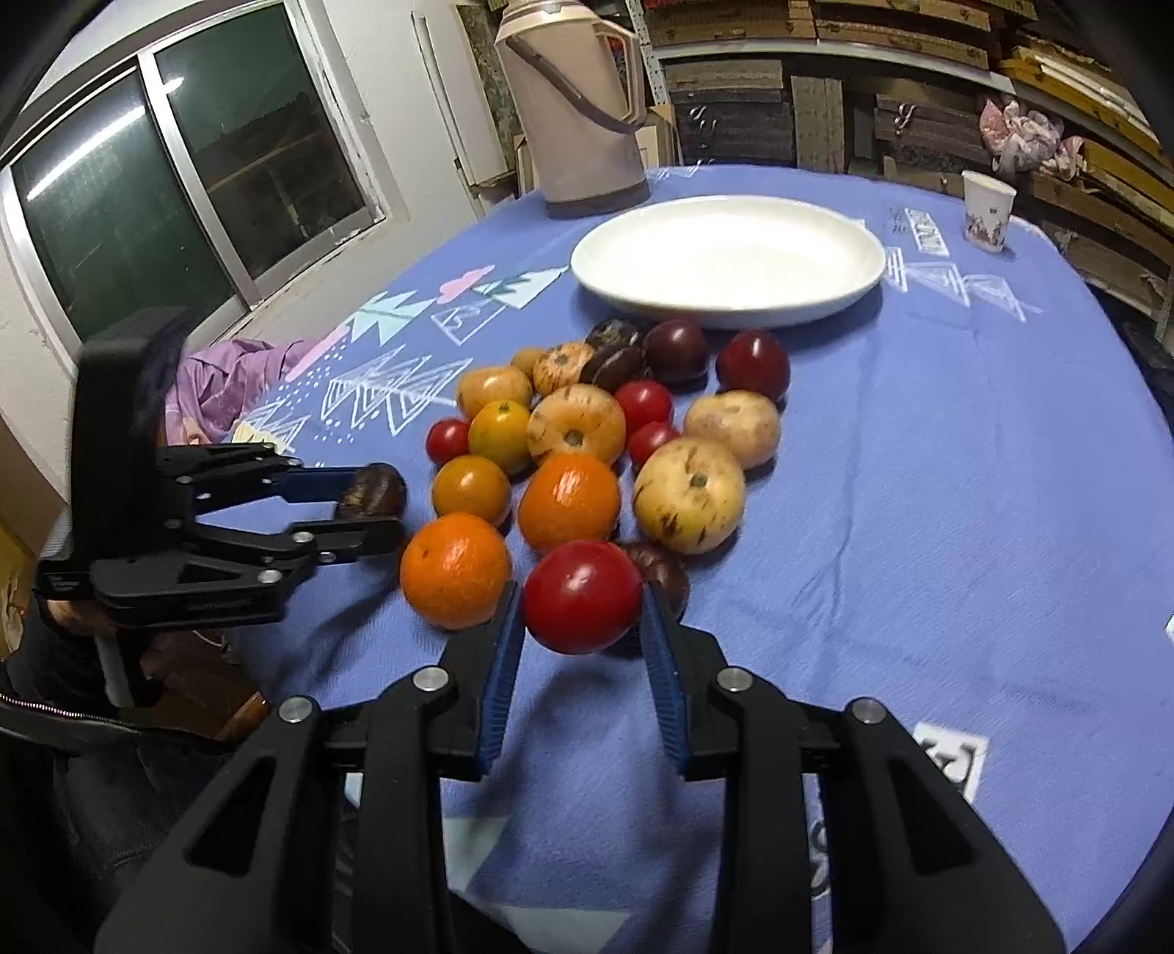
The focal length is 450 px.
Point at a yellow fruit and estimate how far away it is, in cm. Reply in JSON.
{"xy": [690, 488], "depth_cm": 16.3}
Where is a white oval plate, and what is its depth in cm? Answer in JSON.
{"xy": [715, 260], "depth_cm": 35.2}
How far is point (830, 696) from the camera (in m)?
0.128
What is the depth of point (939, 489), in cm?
16.5
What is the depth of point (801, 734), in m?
0.065
